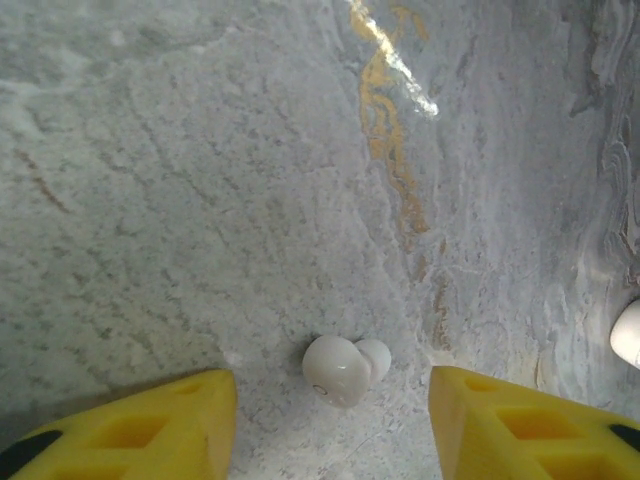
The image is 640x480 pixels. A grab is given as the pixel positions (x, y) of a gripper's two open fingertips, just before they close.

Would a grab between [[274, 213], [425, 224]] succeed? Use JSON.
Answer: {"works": false, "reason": "misses"}

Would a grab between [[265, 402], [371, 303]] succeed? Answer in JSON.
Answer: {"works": true}

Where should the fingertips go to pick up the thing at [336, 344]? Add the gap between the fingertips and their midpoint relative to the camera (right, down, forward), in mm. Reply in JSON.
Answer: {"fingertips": [[272, 408], [378, 311]], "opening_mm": 38, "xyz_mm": [1, 32, 105]}

